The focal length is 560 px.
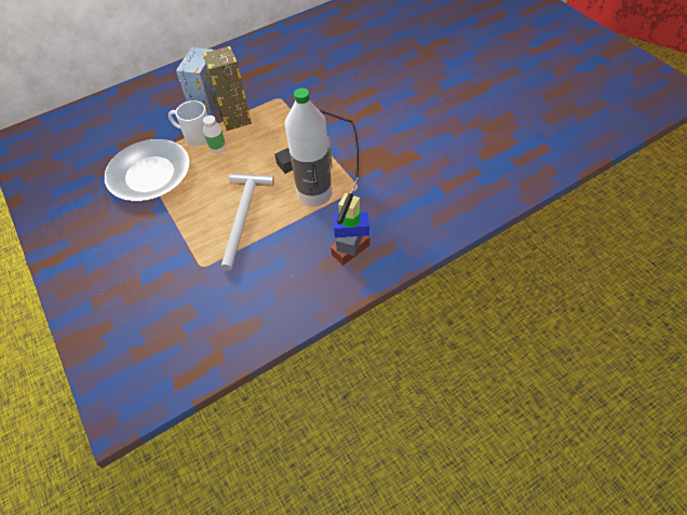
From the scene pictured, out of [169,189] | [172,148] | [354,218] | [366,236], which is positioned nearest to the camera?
[354,218]

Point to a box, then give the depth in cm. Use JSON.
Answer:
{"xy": [228, 87], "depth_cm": 141.5}

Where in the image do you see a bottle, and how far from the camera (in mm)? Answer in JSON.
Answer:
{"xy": [214, 135], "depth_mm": 1423}

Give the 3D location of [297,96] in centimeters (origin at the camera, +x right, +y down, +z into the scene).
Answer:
(-9.3, -32.7, 111.7)

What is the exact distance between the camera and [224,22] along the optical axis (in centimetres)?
172.9

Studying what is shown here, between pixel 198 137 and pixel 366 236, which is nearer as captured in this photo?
pixel 366 236

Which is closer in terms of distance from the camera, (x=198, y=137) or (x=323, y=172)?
(x=323, y=172)

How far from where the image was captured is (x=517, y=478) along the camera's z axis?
1.738 meters

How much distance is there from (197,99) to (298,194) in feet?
1.400

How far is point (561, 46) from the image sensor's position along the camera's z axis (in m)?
1.664

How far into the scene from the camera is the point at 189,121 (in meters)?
1.420

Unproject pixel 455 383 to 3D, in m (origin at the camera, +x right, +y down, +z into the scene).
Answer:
(0.383, 0.432, 1.917)

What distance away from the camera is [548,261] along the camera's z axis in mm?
2178

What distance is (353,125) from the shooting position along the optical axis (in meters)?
1.502

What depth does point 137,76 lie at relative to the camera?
169.9 centimetres

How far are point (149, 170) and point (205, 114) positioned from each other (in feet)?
0.676

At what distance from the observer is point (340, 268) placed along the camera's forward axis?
4.100ft

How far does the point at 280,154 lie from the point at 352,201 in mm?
359

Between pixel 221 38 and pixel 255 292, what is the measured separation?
97.0 cm
